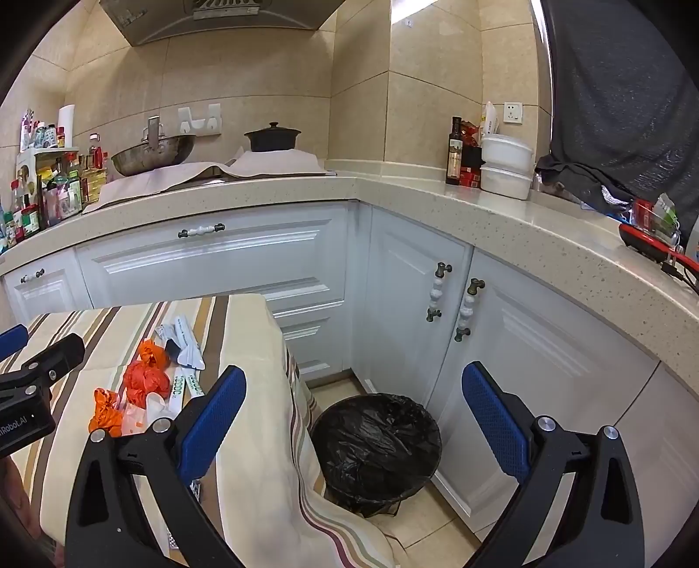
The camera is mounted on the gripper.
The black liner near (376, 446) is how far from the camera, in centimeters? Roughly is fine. 54
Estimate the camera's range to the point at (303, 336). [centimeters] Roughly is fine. 84
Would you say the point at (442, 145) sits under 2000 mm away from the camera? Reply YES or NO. YES
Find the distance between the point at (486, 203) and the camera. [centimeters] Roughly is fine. 39
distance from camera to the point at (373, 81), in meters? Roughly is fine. 0.69
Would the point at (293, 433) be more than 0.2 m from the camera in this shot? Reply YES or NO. YES
